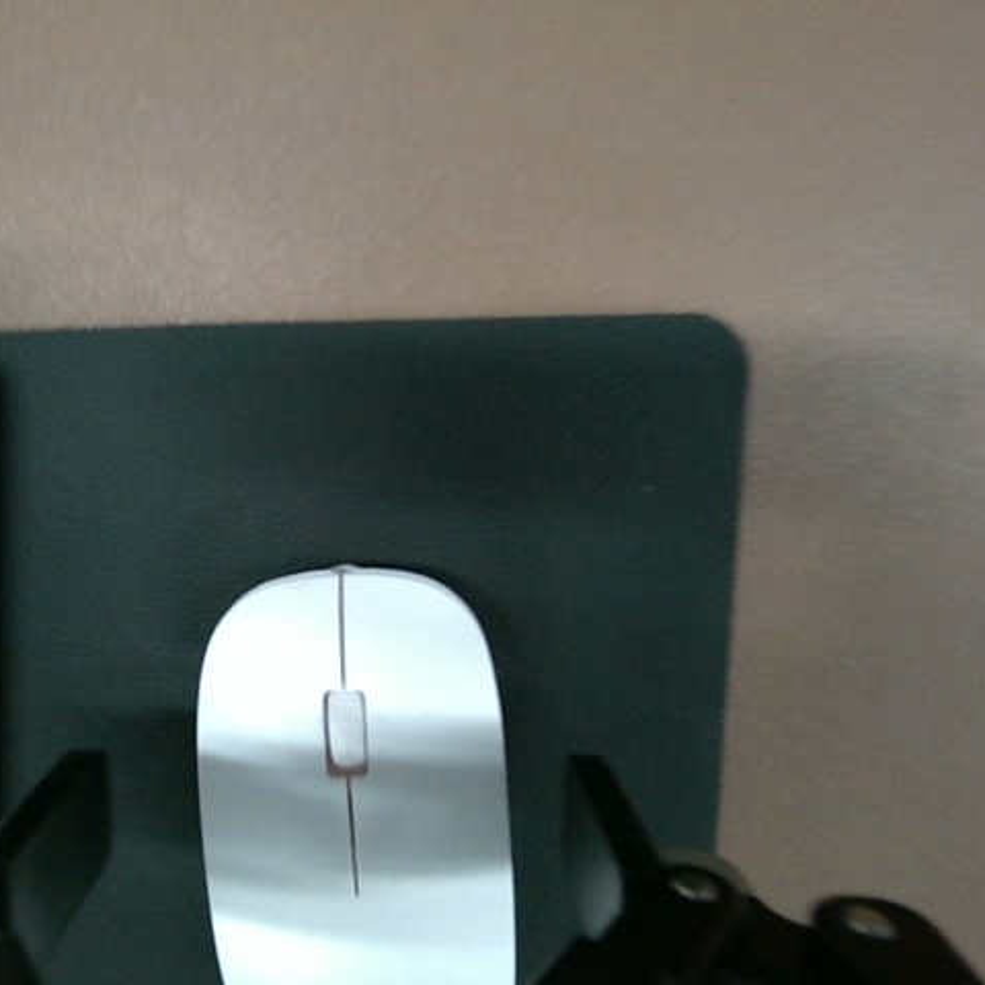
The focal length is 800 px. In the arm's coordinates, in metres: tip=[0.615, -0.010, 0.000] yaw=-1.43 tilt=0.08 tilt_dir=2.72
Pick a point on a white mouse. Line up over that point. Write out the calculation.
White mouse: at (349, 778)
Where the gripper would land: (336, 802)
Error right in the image ≈ 0.005 m
Error up in the image ≈ 0.012 m
Image right, in the arm's axes = (cos(yaw), sin(yaw)) = (cos(-1.43), sin(-1.43)) = (0.140, -0.990)
Image up, in the arm's axes = (-sin(yaw), cos(yaw)) = (0.990, 0.140)
Move = error right × image right + error up × image up = 0.005 × (0.140, -0.990) + 0.012 × (0.990, 0.140) = (0.013, -0.003) m
Goal = tip + move = (0.615, -0.010) + (0.013, -0.003) = (0.628, -0.013) m
Distance to move = √(0.013² + (-0.003)²) = 0.013 m
Lined up before the move (within 0.02 m)? 0.013 < 0.02, so yes
